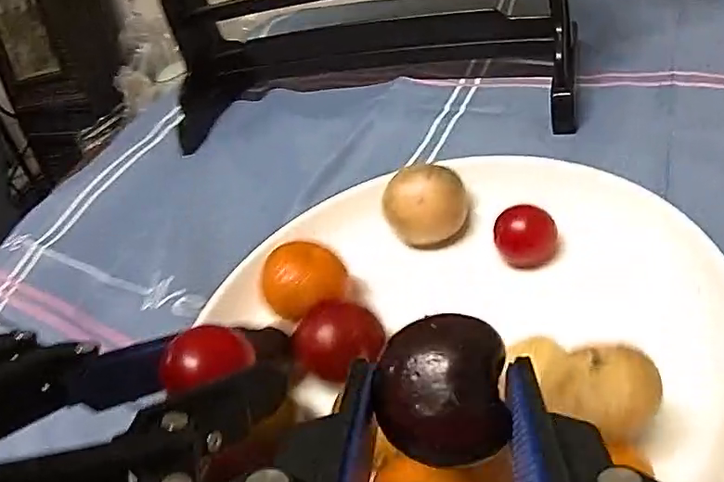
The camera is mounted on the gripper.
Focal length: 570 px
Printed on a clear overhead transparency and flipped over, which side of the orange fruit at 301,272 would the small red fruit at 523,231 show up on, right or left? Left
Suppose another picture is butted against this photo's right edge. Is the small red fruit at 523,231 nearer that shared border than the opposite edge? Yes
